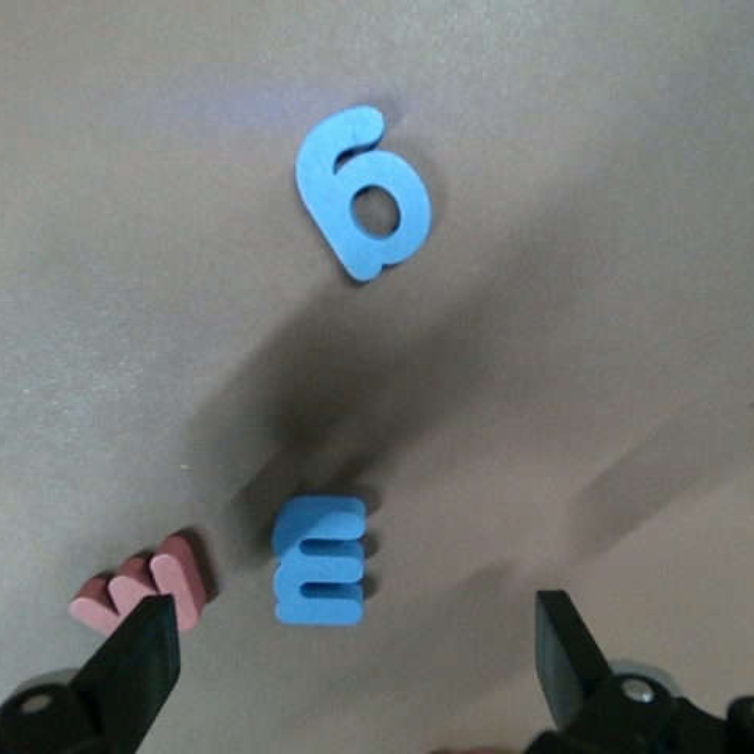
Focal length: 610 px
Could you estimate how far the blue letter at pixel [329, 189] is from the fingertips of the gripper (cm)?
10.6 cm

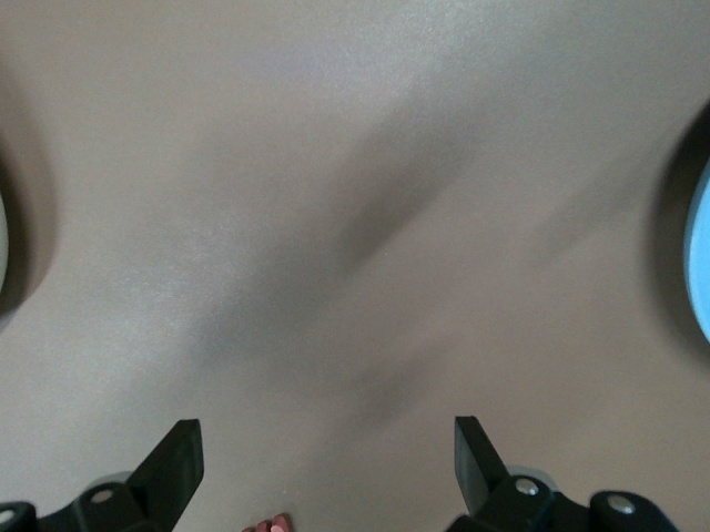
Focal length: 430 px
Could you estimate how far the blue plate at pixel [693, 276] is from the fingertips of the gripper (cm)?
17.5 cm

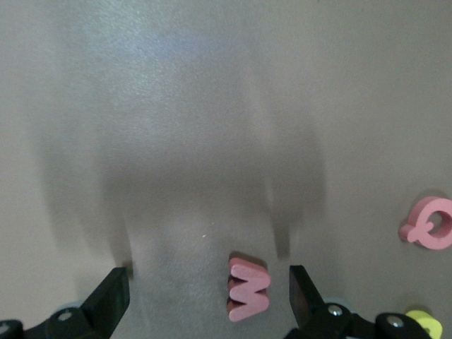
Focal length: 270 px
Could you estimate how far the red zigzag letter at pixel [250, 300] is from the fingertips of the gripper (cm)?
2.9 cm

